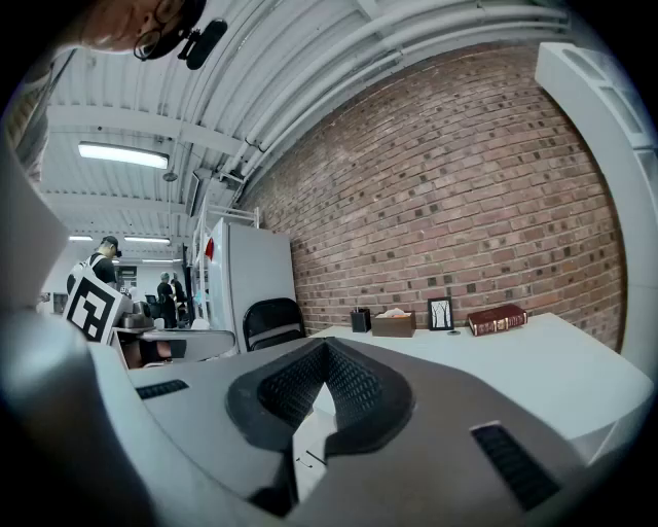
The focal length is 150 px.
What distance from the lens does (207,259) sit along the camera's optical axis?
1.123 metres

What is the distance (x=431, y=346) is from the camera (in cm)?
49.9

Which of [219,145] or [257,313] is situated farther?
[219,145]

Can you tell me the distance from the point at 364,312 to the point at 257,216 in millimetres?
1593

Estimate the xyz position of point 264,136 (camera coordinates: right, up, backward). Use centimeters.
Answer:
(-69.8, 140.1, -140.5)

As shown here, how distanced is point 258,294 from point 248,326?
22.4 cm

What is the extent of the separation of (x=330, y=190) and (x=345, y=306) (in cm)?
84.3

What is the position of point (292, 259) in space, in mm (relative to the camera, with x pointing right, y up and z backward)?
(-313, 14, -1392)

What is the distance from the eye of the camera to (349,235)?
3.317 feet

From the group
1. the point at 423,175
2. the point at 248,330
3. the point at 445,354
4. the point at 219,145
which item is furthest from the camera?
the point at 219,145

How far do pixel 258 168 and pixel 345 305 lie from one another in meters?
2.212

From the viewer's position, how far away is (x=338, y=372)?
8.5 centimetres

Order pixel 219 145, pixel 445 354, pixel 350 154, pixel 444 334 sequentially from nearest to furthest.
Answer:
1. pixel 445 354
2. pixel 444 334
3. pixel 350 154
4. pixel 219 145

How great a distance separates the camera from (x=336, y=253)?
107.4cm

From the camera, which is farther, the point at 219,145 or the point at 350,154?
the point at 219,145

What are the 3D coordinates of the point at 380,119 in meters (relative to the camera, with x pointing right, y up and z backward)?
(0.376, 0.988, -0.835)

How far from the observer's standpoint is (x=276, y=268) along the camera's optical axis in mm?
1142

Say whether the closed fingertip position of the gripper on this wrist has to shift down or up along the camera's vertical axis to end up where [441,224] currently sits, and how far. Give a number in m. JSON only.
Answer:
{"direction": "up", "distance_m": 0.233}

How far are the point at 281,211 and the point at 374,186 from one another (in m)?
1.011

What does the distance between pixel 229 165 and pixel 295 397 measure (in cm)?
236.4

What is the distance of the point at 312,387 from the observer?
0.284 ft

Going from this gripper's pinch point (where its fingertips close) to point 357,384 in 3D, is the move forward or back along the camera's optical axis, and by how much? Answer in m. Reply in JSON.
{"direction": "back", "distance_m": 0.039}

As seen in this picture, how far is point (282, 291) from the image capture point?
1.142m

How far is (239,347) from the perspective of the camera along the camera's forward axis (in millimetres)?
807

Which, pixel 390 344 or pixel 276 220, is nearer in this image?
pixel 390 344

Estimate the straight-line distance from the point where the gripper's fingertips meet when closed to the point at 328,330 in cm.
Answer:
95.8

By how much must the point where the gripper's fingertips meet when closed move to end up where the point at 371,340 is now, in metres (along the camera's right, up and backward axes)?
(0.224, -0.331, -0.592)
